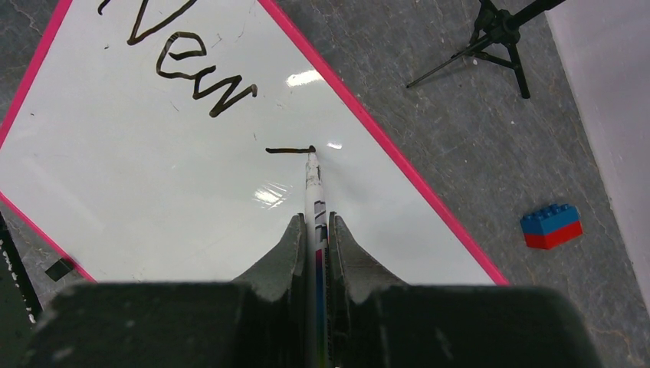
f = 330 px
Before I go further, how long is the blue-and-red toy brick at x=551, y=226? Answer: At full length, the blue-and-red toy brick at x=551, y=226 measures close to 2.9 inches.
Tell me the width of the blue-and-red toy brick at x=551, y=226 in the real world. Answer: The width of the blue-and-red toy brick at x=551, y=226 is 1.9 inches.
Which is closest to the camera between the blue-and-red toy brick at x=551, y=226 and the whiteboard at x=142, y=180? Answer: Checking the blue-and-red toy brick at x=551, y=226 against the whiteboard at x=142, y=180, the one with less depth is the whiteboard.
